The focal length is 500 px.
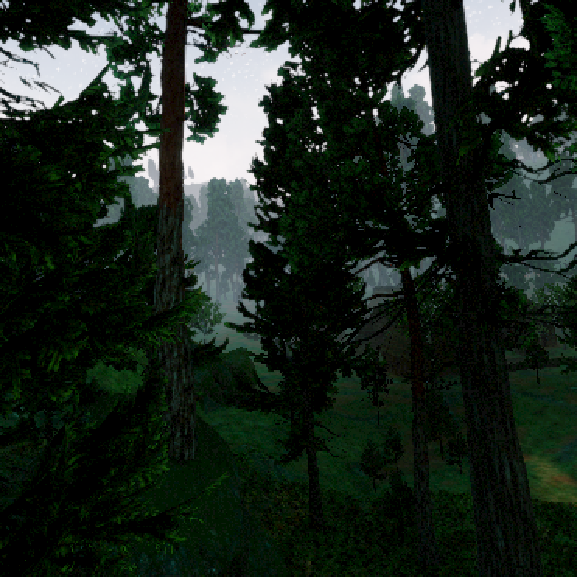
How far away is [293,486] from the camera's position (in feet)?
116

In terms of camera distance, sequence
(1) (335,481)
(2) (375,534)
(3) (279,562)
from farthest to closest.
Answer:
1. (1) (335,481)
2. (2) (375,534)
3. (3) (279,562)

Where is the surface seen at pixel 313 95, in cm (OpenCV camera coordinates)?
(130, -991, 2419)

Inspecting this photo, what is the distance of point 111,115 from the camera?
4907mm

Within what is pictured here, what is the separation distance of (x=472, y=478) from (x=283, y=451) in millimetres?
27530

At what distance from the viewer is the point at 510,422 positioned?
15.2 metres

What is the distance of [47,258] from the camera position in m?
4.11

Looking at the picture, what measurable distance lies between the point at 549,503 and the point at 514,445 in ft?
73.6

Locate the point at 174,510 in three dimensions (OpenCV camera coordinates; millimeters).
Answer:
(-1046, 2053, 5180)

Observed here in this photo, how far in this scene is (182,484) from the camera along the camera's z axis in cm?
2247

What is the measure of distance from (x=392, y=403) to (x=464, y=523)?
31320mm

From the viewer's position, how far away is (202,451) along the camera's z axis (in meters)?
24.9

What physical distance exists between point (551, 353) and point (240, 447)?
56.4 meters

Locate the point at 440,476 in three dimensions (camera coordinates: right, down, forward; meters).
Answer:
(12.17, 14.44, 40.80)

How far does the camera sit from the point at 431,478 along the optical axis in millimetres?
40644

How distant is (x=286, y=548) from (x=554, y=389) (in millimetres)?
46138

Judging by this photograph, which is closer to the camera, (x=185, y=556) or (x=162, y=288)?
(x=185, y=556)

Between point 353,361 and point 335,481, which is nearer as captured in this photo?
point 353,361

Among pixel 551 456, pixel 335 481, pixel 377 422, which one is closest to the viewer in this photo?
pixel 335 481

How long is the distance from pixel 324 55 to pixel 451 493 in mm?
29729

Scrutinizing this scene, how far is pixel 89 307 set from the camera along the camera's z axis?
4.81 m

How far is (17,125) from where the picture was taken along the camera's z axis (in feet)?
17.8

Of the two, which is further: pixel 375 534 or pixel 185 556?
pixel 375 534
